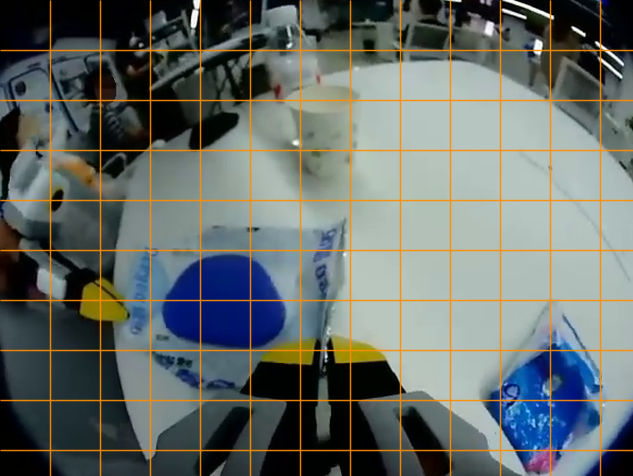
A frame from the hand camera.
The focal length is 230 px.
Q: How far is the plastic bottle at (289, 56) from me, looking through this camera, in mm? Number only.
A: 181
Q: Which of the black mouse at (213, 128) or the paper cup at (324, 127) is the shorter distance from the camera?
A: paper cup
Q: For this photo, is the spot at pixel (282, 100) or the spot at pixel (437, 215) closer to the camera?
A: spot at pixel (437, 215)
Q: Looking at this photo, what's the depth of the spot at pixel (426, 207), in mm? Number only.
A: 193
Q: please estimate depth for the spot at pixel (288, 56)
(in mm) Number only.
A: 181
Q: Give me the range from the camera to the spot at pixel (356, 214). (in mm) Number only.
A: 200
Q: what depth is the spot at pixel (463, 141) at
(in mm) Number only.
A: 246
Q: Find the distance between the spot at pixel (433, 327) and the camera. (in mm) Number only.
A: 135
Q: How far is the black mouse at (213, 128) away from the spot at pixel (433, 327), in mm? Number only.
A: 409
